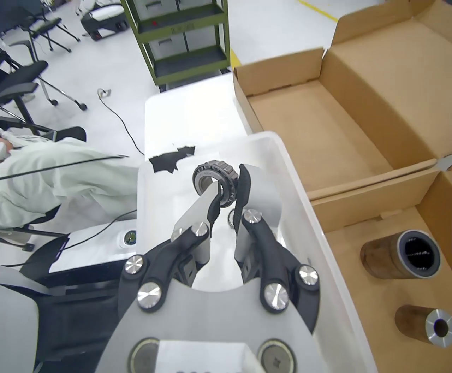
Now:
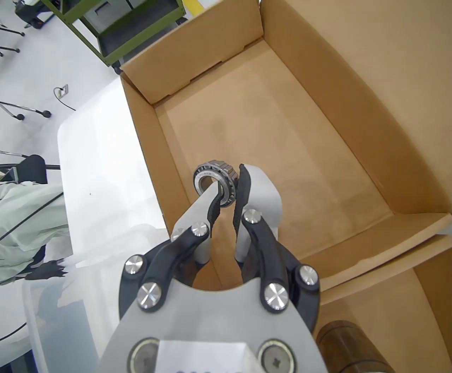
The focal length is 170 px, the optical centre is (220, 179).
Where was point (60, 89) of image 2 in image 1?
[103, 91]
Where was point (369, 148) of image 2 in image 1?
[385, 136]
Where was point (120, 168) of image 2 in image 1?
[204, 131]
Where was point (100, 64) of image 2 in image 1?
[148, 82]
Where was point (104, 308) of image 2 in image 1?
[169, 229]
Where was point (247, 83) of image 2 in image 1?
[306, 99]
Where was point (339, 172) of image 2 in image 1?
[366, 152]
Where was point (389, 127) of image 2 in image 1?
[397, 120]
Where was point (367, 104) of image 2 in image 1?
[384, 110]
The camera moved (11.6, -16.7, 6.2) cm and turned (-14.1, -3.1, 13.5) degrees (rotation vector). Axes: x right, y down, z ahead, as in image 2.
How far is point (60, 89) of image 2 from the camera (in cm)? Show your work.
In image 1: (103, 91)
Lens distortion: too large to triangulate
Depth ~ 141.2 cm
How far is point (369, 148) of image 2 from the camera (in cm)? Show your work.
In image 1: (385, 136)
Lens distortion: too large to triangulate
Depth ~ 15.5 cm
